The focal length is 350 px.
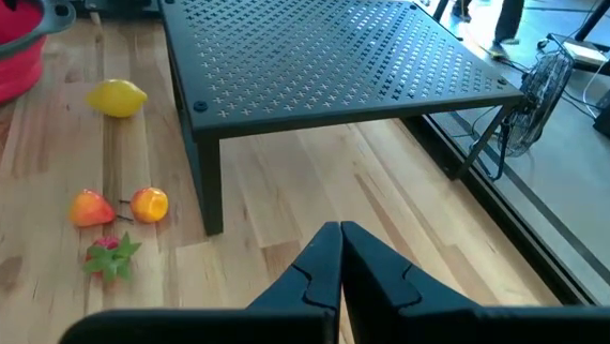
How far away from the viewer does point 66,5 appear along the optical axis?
412 millimetres

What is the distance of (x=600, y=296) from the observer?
1.412 meters

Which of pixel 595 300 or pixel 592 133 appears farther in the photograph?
pixel 592 133

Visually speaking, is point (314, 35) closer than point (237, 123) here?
No

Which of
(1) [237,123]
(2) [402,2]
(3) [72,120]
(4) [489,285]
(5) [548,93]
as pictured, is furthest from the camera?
(5) [548,93]

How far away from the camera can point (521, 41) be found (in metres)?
3.173

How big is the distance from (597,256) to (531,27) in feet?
9.267

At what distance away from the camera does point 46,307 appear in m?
0.265

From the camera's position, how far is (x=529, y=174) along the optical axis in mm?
1875

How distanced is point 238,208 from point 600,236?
6.568ft

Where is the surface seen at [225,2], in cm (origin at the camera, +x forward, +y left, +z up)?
(36.3, 8.2, 17.5)

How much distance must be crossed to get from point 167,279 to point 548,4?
5.308 meters

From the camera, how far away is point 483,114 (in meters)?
2.169

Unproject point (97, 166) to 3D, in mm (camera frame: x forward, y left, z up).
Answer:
(363, 214, 5)

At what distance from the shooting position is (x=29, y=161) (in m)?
0.352

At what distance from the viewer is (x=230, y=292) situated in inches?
11.70

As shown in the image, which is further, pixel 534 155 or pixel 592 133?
pixel 592 133

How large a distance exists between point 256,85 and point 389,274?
0.230 m

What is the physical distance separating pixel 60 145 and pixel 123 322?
1.372ft

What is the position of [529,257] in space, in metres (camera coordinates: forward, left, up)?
(0.370, -0.243, -0.093)

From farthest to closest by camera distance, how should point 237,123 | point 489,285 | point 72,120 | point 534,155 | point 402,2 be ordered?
point 534,155, point 402,2, point 72,120, point 489,285, point 237,123

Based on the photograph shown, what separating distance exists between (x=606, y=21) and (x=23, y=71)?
4764 millimetres

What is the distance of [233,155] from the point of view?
0.407 m
